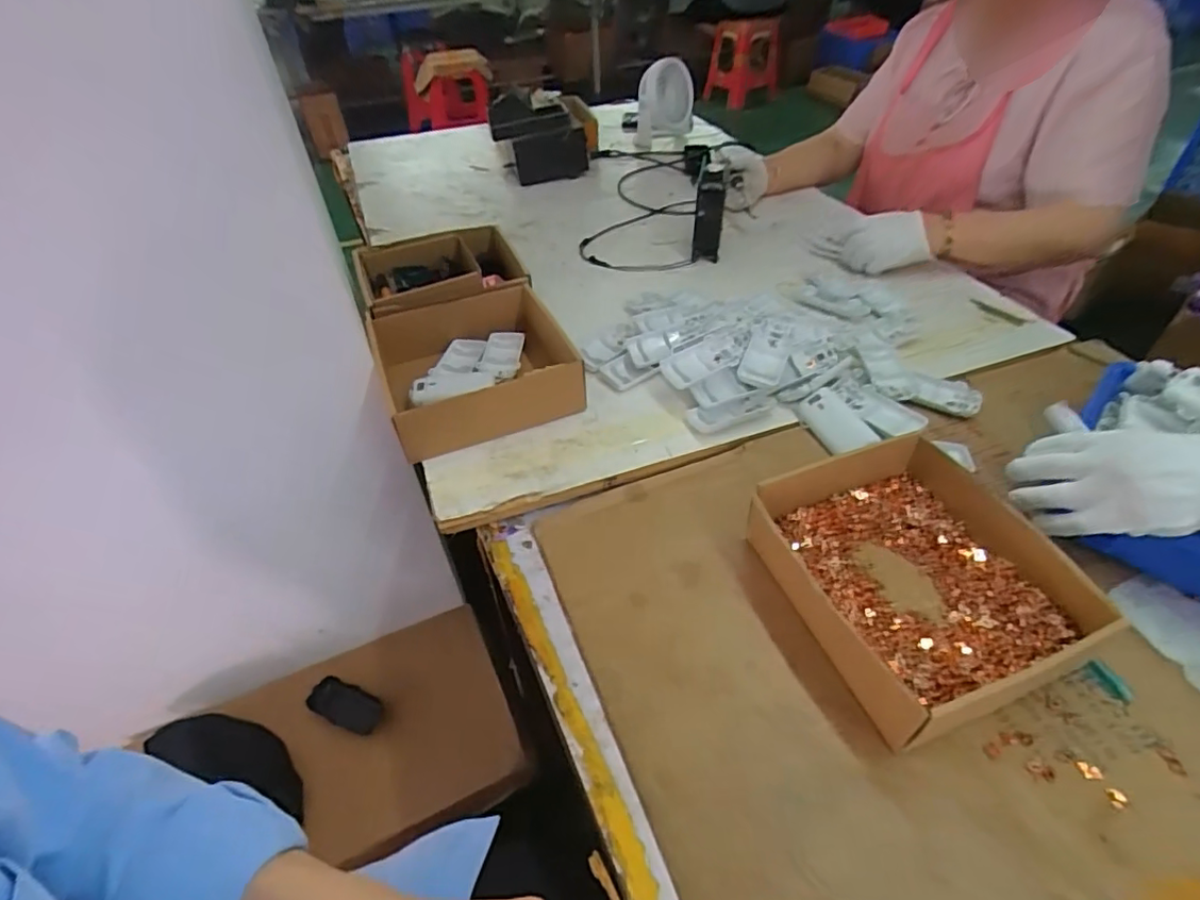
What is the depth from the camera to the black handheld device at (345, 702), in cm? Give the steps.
Opposite edges: (313, 686), (380, 725)
True span across the line of sight ≈ 11.1 cm
Span in the image = √((380 − 313)² + (725 − 686)²) = 78 px
Focal length ≈ 600 px
Distance = focal length × true span / span in the image = 600 × 11.1 / 78 = 85.4 cm
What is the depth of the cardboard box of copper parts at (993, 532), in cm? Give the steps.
Opposite edges: (828, 457), (1001, 707)
True span across the line of sight ≈ 24.6 cm
Span in the image = √((1001 − 828)² + (707 − 457)²) = 304 px
Distance = focal length × true span / span in the image = 600 × 24.6 / 304 = 48.6 cm
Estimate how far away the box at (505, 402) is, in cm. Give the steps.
Opposite edges: (385, 396), (571, 341)
True span across the line of sight ≈ 22.6 cm
Span in the image = √((571 − 385)² + (396 − 341)²) = 194 px
Distance = focal length × true span / span in the image = 600 × 22.6 / 194 = 69.9 cm
